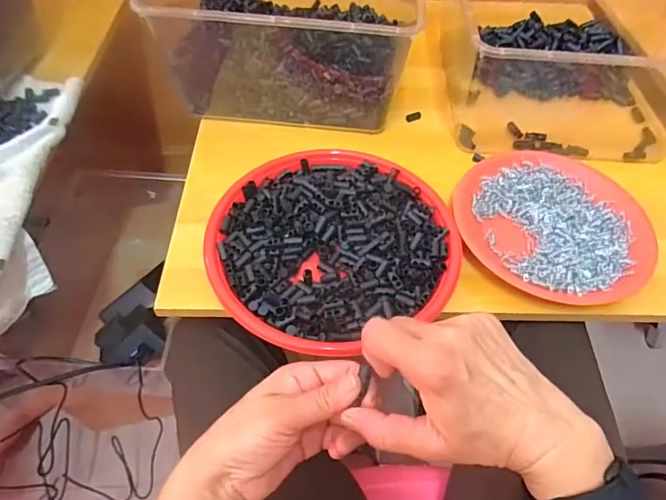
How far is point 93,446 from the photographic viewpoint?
83.9cm

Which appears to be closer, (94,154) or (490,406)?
(490,406)

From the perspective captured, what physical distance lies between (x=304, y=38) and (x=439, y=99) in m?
0.21

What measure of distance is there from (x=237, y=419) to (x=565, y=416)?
0.658 feet

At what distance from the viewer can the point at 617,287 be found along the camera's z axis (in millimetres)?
433

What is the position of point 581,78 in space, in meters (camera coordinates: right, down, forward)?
(0.336, -0.231, 0.638)

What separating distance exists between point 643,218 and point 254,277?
396mm

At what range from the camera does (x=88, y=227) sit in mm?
836

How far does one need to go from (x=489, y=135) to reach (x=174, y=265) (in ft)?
1.31

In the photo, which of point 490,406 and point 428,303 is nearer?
point 490,406

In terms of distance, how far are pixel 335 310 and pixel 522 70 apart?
0.45 meters

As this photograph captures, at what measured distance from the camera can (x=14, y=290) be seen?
18.78 inches

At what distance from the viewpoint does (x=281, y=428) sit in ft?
0.97

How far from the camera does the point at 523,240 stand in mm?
485

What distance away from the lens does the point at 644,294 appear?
1.620 ft

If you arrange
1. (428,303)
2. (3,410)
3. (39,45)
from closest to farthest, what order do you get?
(428,303)
(39,45)
(3,410)

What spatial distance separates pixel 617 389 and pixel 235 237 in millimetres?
888

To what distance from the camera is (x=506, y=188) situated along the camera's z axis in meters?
0.52

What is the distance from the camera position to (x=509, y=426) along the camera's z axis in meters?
0.27

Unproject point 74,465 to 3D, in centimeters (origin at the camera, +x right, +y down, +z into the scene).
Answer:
(-43.8, 36.6, 80.3)

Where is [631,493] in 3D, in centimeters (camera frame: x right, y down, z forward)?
(16.3, 13.3, 25.9)

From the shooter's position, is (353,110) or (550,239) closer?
(550,239)

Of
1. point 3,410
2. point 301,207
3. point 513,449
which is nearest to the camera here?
point 513,449
